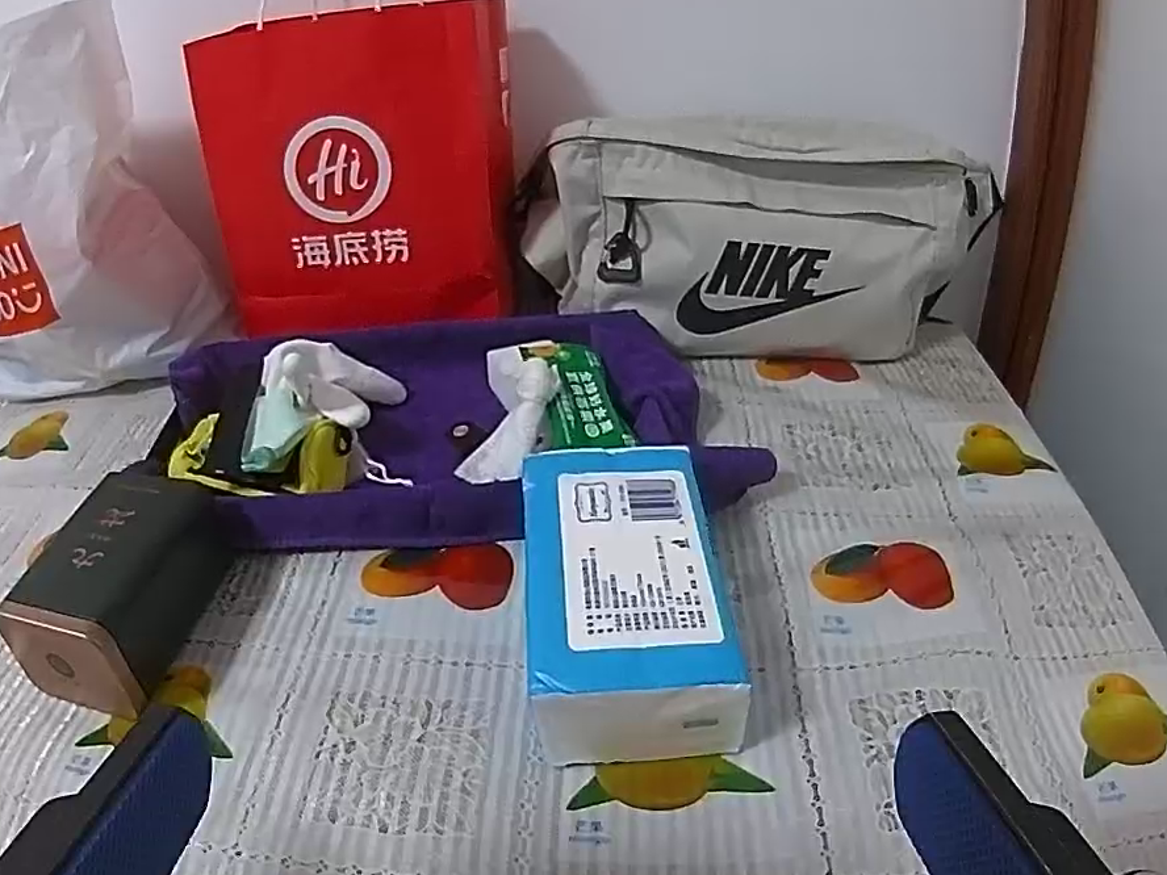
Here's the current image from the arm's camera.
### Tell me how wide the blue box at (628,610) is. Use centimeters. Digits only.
8.7

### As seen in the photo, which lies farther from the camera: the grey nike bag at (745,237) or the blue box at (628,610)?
grey nike bag

